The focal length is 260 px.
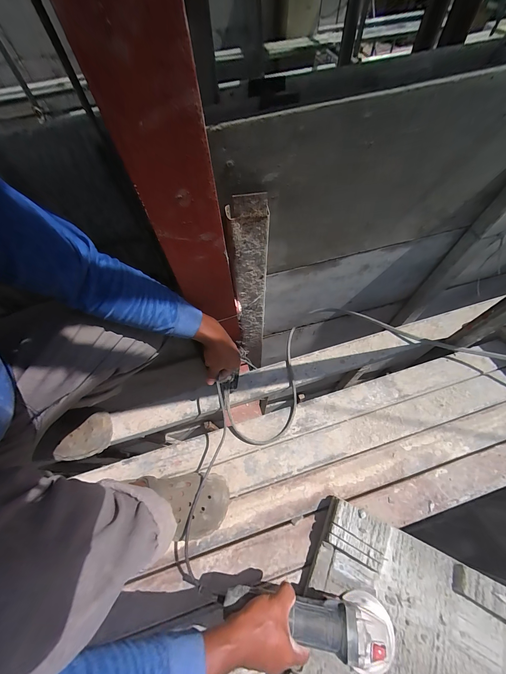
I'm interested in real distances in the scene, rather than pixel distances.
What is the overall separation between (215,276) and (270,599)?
0.55m

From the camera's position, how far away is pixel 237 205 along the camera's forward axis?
454 millimetres

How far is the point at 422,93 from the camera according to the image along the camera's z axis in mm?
395

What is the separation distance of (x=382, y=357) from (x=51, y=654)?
77.6cm

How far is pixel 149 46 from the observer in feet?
0.78

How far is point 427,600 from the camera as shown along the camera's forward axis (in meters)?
0.48

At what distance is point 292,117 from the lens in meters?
0.39

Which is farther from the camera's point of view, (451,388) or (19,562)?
(451,388)

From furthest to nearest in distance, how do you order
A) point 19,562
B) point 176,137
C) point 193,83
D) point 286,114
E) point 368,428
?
point 368,428
point 286,114
point 176,137
point 193,83
point 19,562

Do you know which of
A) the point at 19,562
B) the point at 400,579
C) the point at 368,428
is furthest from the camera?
the point at 368,428

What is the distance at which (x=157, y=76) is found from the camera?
25.6 centimetres

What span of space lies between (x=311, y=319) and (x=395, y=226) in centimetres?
41.9

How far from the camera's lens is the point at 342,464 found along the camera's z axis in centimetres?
61.4

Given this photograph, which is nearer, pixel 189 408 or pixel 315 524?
pixel 315 524

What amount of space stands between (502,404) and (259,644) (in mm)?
744

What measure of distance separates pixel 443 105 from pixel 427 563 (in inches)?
32.34

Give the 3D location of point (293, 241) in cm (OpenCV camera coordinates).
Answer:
(9.9, -23.0, 62.3)

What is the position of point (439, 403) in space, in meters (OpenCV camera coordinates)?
(0.483, 0.171, 0.668)

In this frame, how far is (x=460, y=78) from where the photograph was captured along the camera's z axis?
39.7 centimetres

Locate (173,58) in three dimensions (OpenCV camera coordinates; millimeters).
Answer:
(-75, -263, 244)

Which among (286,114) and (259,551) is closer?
(286,114)

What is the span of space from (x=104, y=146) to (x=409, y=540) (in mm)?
915

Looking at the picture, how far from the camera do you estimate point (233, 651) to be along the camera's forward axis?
35.3 cm
